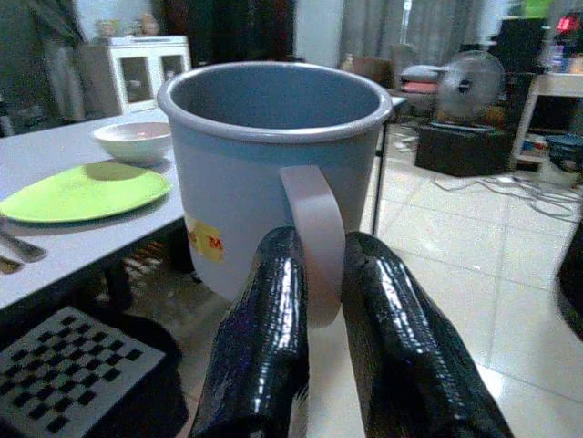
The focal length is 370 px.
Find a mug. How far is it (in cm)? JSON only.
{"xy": [273, 174], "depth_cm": 10.9}
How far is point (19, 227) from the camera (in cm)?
43.9
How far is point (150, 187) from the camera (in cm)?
53.8
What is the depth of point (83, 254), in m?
0.39
